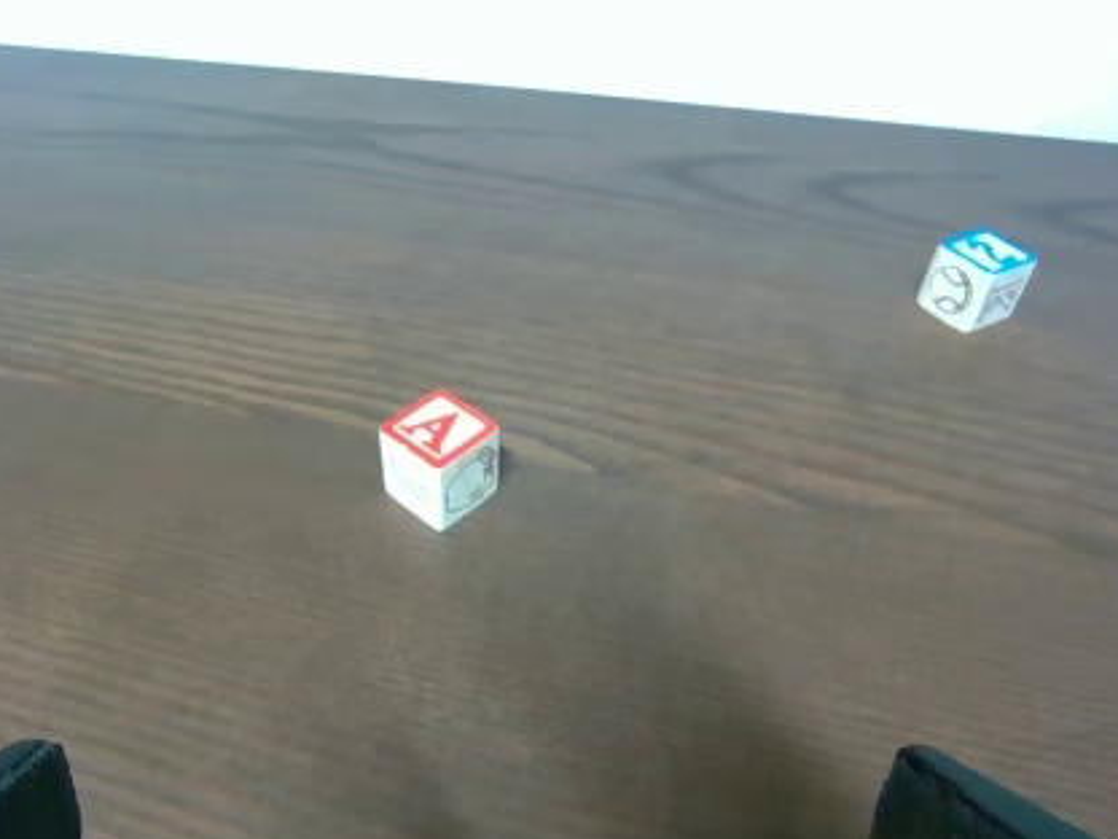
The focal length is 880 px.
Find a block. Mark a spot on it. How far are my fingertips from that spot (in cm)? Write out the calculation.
Where the fingertips would meet: pixel (460, 790), depth ≈ 9.5 cm
Block: pixel (442, 434), depth ≈ 28.8 cm
Forward = object depth - fingertip depth = 28.8 - 9.5 = 19.3 cm
Right of the fingertips ≈ -0.8 cm
Down from the fingertips ≈ -4.9 cm
Total distance = sqrt(forward^2 + right^2 + down^2) = sqrt(19.3^2 + (-0.8)^2 + (-4.9)^2) = 19.9 cm
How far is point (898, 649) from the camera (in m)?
0.263
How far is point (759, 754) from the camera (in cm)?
24.0
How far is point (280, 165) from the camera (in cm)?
49.6
